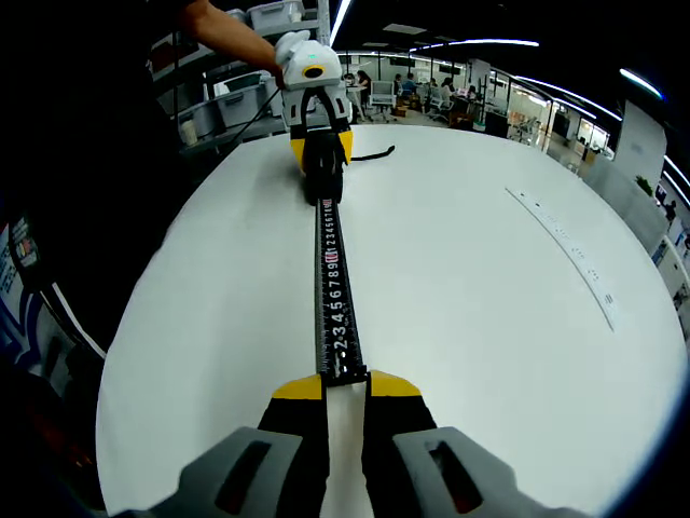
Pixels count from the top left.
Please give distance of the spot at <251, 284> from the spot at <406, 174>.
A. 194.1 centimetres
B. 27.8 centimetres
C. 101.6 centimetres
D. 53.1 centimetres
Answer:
B
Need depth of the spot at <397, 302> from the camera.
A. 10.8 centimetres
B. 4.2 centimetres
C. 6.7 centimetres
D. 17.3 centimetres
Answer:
D
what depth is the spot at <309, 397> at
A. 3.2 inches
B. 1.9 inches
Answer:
A
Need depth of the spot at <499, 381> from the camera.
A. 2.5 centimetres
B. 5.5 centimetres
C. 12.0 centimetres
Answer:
C
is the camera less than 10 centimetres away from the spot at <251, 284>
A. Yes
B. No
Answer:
B
